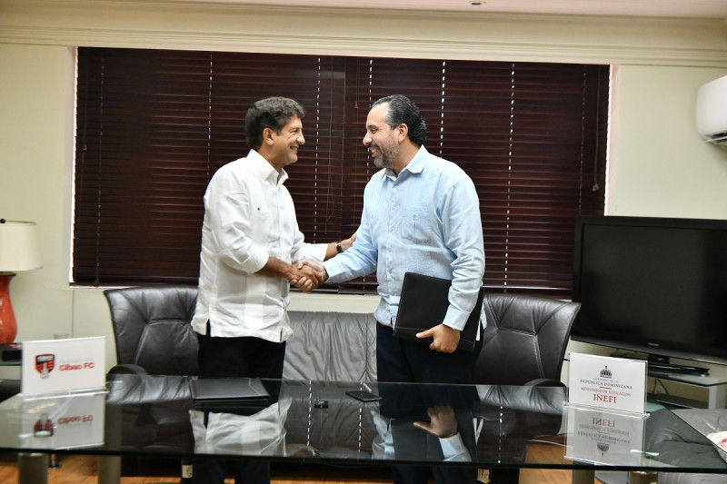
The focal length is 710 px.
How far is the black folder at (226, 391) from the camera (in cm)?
204.3
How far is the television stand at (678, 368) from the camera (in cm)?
384.8
